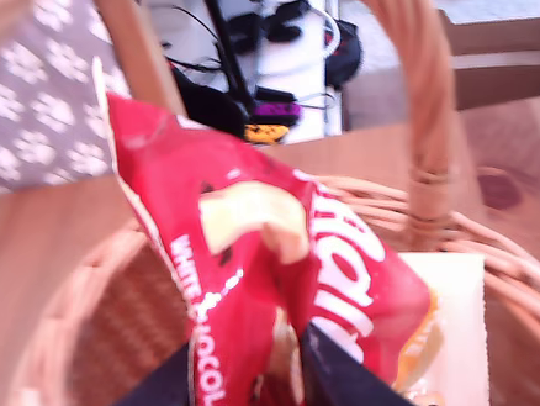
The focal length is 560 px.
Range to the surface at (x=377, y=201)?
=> roughly 23.4 centimeters
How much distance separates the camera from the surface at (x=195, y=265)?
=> roughly 10.3 centimeters
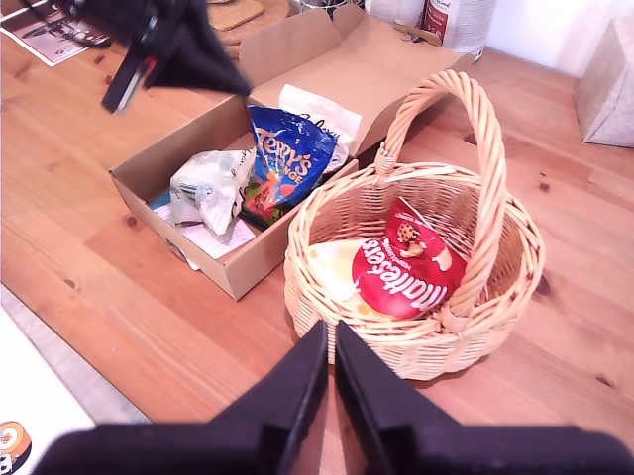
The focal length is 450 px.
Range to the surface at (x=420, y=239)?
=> roughly 42.3 centimeters
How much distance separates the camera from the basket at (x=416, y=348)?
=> roughly 33.0 centimeters
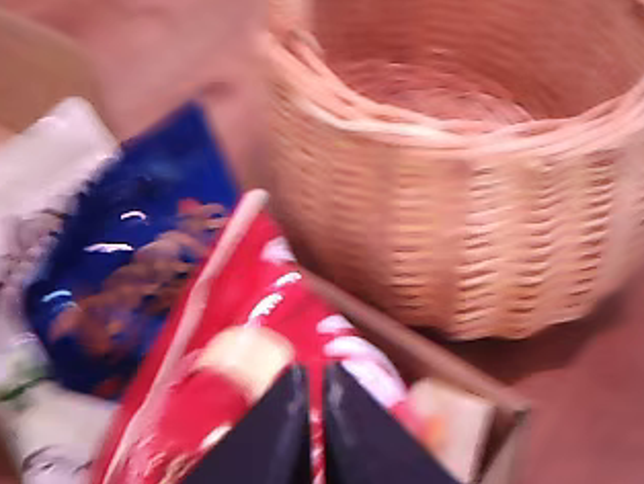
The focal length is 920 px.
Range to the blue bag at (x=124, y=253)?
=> roughly 33.9 centimeters
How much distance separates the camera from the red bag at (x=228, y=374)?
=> roughly 29.2 centimeters
